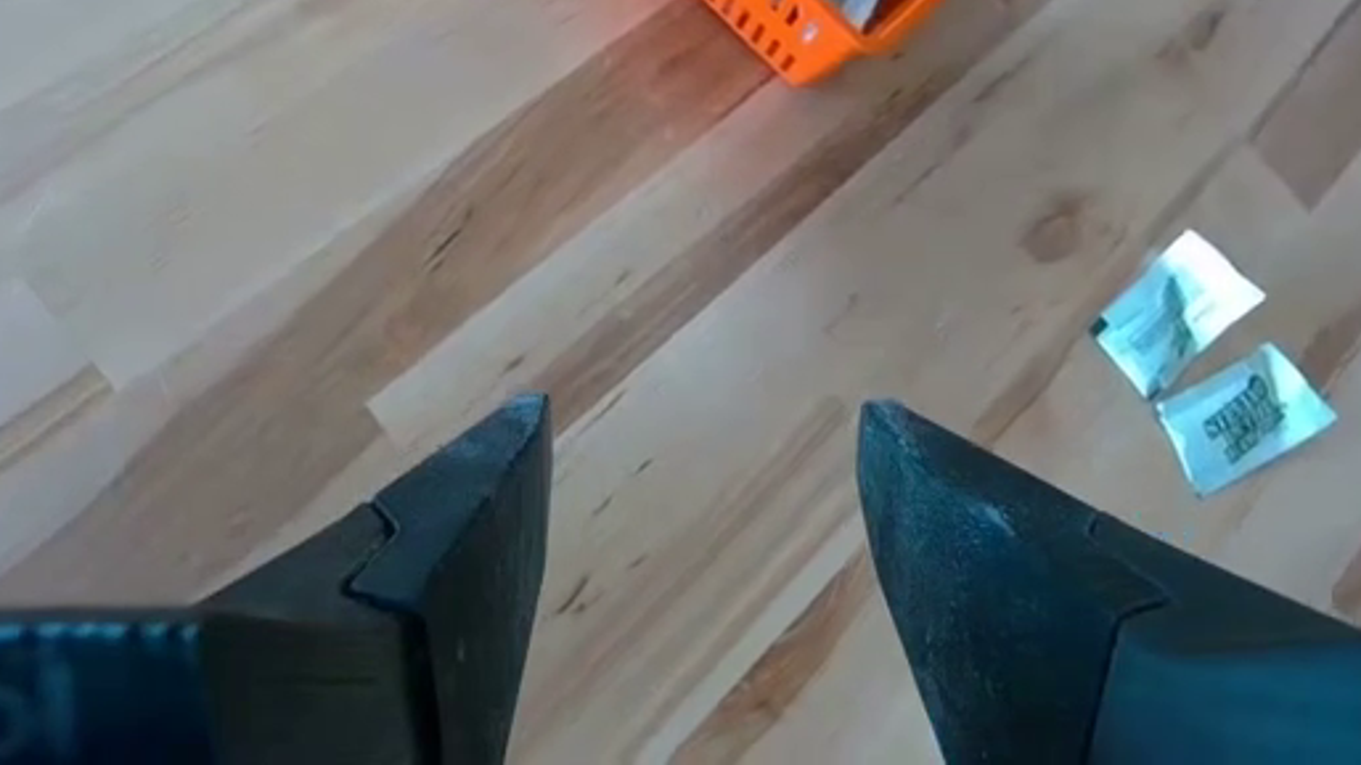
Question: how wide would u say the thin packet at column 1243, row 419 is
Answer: 3.7 cm

